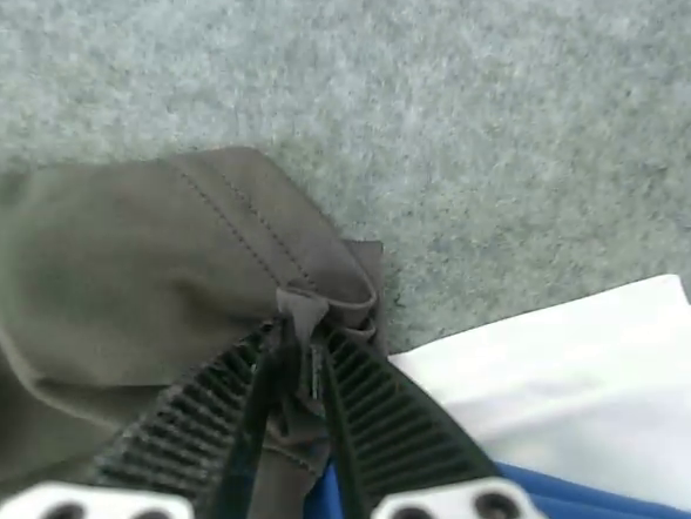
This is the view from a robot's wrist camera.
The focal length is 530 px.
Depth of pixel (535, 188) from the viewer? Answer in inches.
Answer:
5.7
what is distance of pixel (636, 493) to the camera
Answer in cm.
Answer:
14.9
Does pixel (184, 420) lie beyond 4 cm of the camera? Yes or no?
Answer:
Yes.
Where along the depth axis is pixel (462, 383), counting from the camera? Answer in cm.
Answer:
15.0
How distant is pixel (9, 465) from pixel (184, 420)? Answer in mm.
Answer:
77
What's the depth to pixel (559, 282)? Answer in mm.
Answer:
150
